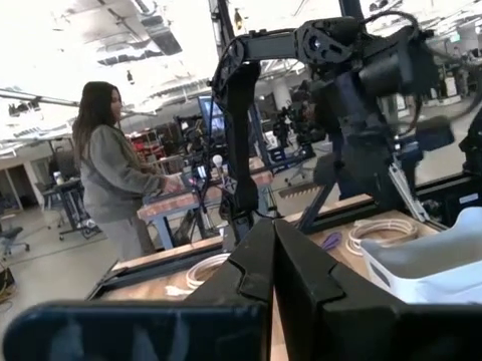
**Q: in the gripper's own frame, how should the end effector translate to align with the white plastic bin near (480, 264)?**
0.247 m to the right; 0.150 m down

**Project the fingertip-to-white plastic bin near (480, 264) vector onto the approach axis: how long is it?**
around 0.209 m

